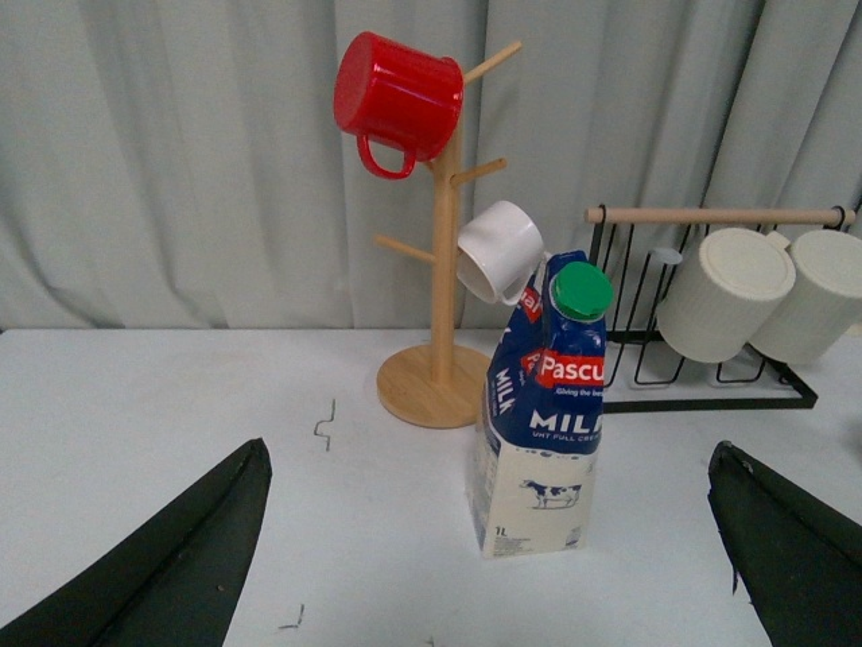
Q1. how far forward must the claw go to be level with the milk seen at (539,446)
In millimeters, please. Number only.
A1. 155

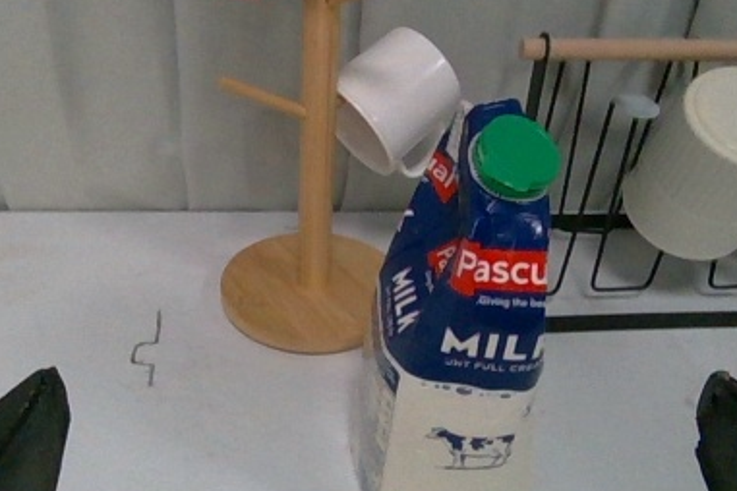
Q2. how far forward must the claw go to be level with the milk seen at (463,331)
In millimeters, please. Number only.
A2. 153

